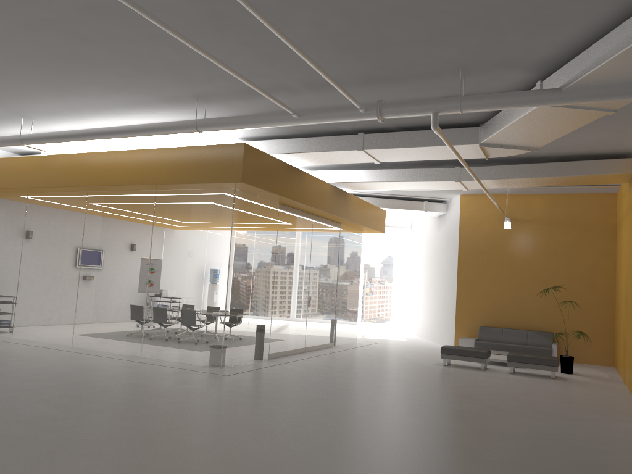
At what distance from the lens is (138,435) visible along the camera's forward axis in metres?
5.49

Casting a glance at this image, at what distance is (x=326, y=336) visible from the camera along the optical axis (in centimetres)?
1410

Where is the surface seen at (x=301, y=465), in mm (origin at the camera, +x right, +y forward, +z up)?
(-130, 4906, -2044)

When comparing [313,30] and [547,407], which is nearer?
[313,30]

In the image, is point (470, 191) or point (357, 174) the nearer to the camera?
point (357, 174)

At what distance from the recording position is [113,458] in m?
4.77

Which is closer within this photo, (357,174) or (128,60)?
(128,60)

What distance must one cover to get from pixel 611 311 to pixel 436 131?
970 cm

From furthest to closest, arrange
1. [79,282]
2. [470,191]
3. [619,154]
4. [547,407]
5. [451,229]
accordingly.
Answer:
[451,229]
[470,191]
[79,282]
[619,154]
[547,407]

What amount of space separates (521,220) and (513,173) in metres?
4.40

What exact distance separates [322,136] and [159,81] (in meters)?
3.50

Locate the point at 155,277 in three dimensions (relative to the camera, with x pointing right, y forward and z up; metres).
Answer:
(-3.14, 10.70, -0.79)

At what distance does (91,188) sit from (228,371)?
15.9 feet

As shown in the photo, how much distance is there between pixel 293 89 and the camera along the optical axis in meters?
8.18

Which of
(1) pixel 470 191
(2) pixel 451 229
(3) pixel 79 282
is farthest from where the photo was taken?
(2) pixel 451 229

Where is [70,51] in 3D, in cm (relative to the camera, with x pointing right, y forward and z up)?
(-328, 731, 248)

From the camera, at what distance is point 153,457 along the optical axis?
191 inches

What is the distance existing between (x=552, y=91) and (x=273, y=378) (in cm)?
604

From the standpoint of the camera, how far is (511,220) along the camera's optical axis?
1537 centimetres

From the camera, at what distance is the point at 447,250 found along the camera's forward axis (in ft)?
55.5

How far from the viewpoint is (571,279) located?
14579 millimetres

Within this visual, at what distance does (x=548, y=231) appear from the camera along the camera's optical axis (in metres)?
14.9

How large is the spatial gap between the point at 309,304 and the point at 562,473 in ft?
27.4
